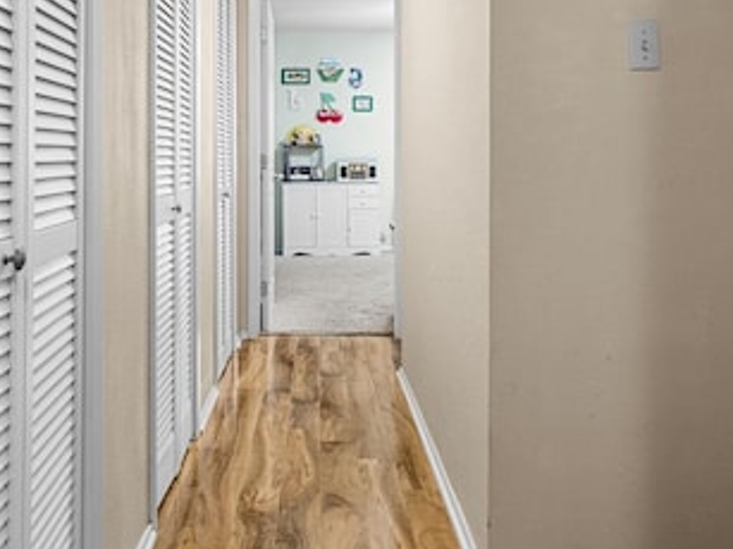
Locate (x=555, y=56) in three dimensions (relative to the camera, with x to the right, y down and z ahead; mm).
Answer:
(464, -540, 1975)

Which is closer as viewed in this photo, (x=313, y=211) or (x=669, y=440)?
(x=669, y=440)

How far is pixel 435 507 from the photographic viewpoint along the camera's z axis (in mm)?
2660

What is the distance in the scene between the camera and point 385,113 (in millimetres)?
9132

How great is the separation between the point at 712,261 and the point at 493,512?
83 cm

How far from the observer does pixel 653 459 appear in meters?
2.12

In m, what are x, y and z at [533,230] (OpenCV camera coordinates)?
(0.41, -0.11, 2.03)

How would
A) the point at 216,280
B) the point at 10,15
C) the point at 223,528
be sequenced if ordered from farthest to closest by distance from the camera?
the point at 216,280 → the point at 223,528 → the point at 10,15

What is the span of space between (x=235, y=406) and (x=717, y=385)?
84.8 inches

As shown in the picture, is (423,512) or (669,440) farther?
(423,512)

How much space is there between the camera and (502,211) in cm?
202

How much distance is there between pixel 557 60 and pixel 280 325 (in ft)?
12.2

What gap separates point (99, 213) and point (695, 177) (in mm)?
1433

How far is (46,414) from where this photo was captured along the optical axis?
152 cm

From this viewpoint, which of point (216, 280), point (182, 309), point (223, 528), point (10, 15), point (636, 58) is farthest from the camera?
point (216, 280)

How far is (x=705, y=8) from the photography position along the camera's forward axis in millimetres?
1987

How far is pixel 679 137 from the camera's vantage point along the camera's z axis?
203 cm

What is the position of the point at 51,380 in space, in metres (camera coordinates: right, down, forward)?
(-0.60, 0.20, 1.55)

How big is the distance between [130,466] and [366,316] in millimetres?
3647

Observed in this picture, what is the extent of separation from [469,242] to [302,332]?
3050 mm

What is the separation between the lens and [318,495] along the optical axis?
2.73m

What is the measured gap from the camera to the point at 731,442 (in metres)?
2.13

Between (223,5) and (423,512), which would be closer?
(423,512)
